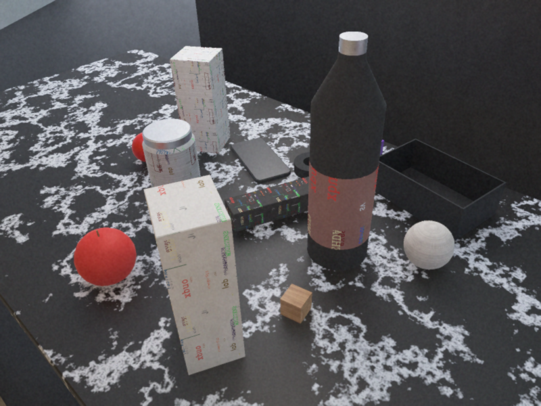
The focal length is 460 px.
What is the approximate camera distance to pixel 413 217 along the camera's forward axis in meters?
0.737

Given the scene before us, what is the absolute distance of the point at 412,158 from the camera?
0.835 m

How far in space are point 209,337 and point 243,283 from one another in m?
0.141

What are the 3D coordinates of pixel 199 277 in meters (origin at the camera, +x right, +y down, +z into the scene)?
(-0.068, 0.071, 0.443)

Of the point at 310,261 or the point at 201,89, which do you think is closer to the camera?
the point at 310,261

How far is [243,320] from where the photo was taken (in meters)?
0.585

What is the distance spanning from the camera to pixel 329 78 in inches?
20.34

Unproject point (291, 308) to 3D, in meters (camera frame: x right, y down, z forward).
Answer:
(0.026, 0.130, 0.571)

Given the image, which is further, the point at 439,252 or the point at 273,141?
the point at 273,141

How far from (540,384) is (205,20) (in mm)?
1389

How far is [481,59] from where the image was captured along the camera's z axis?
37.98 inches

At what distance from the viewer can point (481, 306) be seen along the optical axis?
59.1cm

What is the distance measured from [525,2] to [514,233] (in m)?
0.462

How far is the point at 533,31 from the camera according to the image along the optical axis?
2.865ft

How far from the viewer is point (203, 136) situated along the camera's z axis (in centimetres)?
89.3

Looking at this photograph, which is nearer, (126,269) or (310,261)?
(126,269)

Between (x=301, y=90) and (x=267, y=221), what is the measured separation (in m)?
0.732
